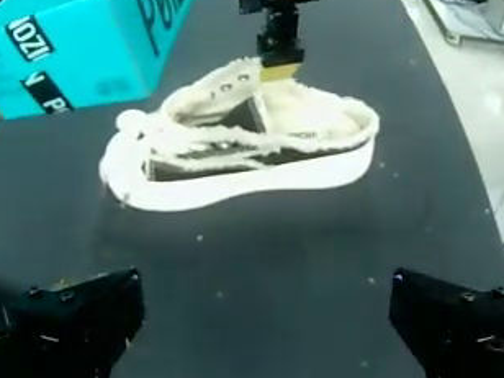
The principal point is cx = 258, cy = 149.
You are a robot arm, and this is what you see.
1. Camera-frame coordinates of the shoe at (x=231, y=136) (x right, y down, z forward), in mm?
-28, -16, 244
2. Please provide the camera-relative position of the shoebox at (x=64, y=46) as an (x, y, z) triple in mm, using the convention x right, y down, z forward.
-247, -135, 346
